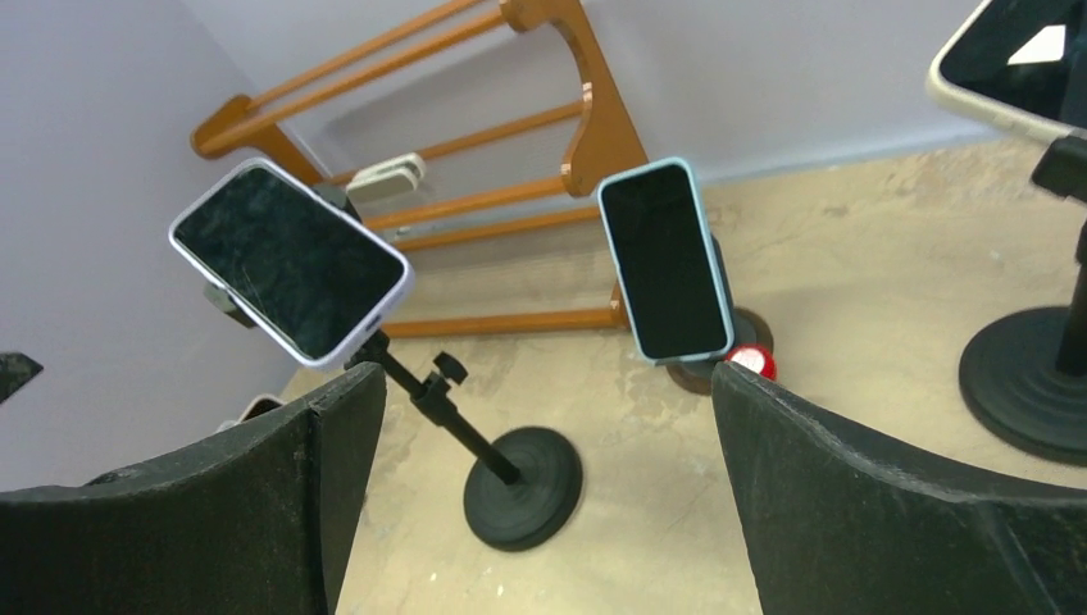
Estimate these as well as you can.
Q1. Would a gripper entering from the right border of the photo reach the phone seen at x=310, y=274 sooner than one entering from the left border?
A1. No.

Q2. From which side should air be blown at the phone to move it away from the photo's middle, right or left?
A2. Right.

